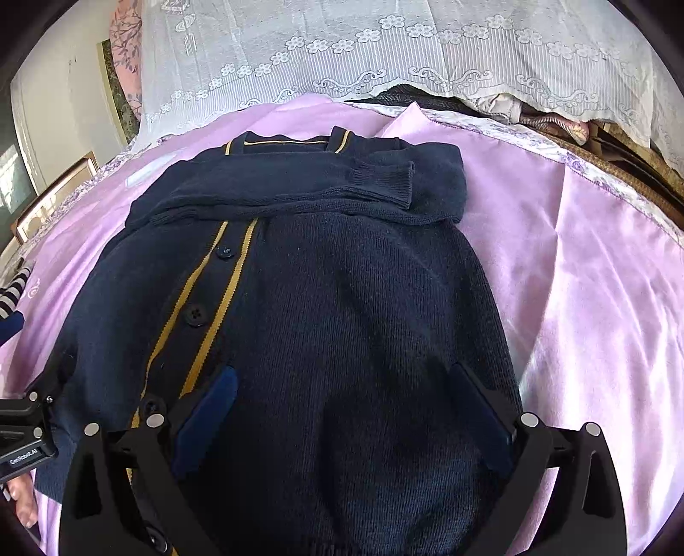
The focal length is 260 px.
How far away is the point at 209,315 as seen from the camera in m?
0.126

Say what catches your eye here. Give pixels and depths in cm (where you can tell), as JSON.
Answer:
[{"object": "pink sheet", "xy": [577, 278]}, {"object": "small navy cardigan", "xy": [342, 300], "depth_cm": 13.3}]

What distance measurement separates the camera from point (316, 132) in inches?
13.08

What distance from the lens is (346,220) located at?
0.546 ft

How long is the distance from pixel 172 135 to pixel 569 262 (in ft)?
3.014

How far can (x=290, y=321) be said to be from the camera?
126 millimetres

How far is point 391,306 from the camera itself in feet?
0.406

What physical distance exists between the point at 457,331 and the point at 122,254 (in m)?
0.247

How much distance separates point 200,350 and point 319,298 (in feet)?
0.216

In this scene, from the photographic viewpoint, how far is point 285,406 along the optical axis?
0.325 ft

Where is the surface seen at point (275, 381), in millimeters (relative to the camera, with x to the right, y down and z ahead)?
(-29, 39, 106)

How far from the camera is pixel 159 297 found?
136 mm

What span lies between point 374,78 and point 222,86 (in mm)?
431

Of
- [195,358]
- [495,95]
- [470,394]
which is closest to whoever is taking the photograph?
[470,394]

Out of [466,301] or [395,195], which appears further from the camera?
[395,195]

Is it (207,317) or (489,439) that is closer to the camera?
(489,439)

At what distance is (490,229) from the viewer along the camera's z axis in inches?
6.84

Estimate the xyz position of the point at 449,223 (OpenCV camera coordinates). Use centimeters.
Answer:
(7.3, -4.7, 16.7)
